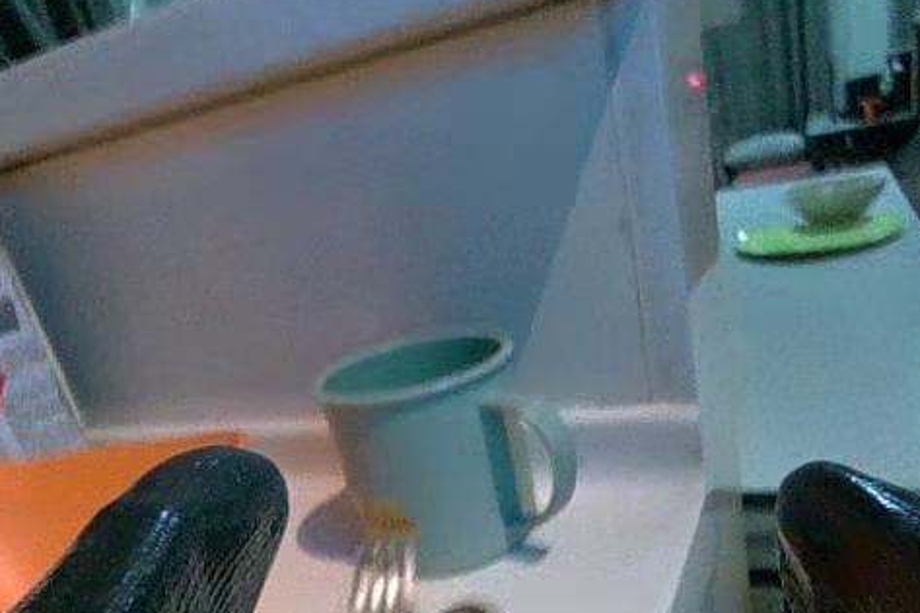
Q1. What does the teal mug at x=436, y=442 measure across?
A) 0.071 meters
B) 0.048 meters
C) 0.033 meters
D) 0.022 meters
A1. A) 0.071 meters

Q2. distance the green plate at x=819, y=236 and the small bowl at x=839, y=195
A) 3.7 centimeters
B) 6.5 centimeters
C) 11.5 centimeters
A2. C) 11.5 centimeters

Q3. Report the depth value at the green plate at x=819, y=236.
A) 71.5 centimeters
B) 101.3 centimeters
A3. B) 101.3 centimeters

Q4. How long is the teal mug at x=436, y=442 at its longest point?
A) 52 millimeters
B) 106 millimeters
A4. B) 106 millimeters

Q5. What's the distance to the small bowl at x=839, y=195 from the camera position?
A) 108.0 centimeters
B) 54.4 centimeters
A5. A) 108.0 centimeters

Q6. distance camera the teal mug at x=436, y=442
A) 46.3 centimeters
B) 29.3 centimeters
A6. B) 29.3 centimeters

